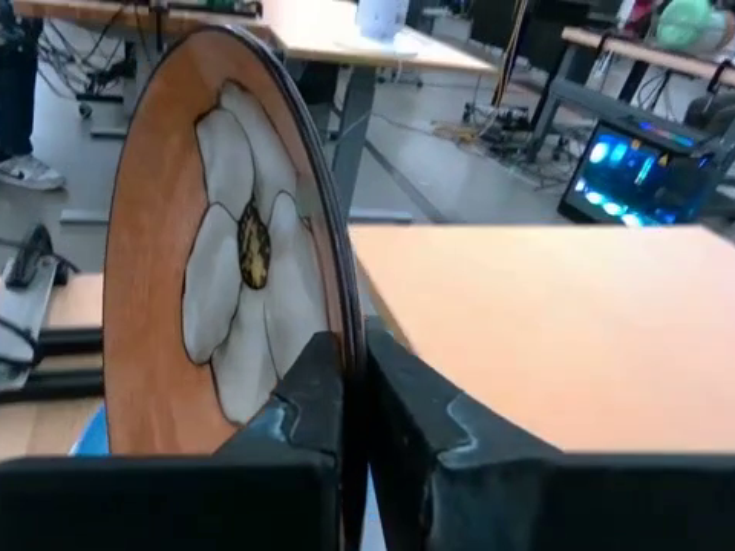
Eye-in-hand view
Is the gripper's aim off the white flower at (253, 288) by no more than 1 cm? No.
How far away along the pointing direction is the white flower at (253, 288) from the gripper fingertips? 1.9 in.
